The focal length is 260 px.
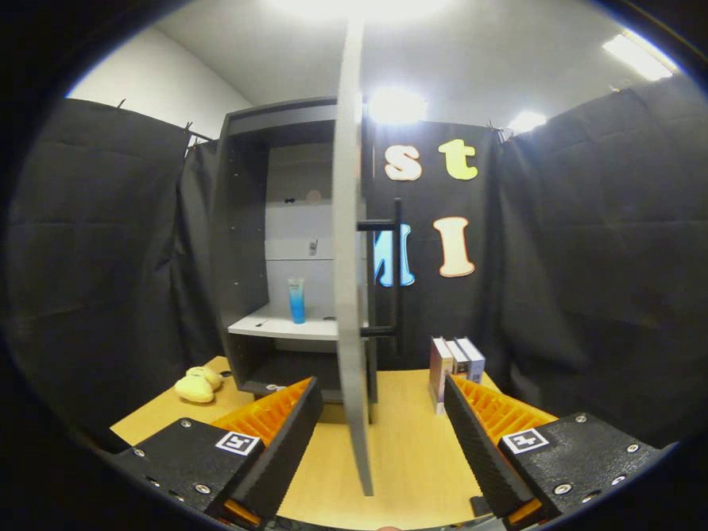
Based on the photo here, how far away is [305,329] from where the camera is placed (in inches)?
22.63

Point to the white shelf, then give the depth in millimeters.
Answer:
(278, 325), 596 millimeters

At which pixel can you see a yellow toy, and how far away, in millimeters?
(197,385), 617 millimeters

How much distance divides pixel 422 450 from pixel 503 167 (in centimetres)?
135.8

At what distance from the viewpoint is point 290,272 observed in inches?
31.29

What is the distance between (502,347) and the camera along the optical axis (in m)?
1.030

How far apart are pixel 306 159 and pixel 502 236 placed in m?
0.921

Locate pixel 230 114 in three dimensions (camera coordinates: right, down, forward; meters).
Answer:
(-0.335, -0.438, 0.503)

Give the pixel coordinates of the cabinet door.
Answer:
(350, 276)

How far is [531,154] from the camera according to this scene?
85.6cm

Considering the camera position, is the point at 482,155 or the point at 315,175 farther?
the point at 482,155

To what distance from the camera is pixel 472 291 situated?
107.6 centimetres

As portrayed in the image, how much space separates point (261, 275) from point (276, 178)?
36.2 centimetres

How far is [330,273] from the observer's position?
78.3cm

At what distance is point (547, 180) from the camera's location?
2.589 feet

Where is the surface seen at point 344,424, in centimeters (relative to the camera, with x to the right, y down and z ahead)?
(-4.3, 49.7, 58.8)

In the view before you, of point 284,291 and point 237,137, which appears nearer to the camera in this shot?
point 237,137

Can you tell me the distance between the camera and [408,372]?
0.887 m

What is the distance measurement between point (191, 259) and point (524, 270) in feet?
4.960

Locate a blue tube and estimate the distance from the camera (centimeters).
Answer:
(296, 300), 61.6 centimeters

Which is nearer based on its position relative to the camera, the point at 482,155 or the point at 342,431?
the point at 342,431
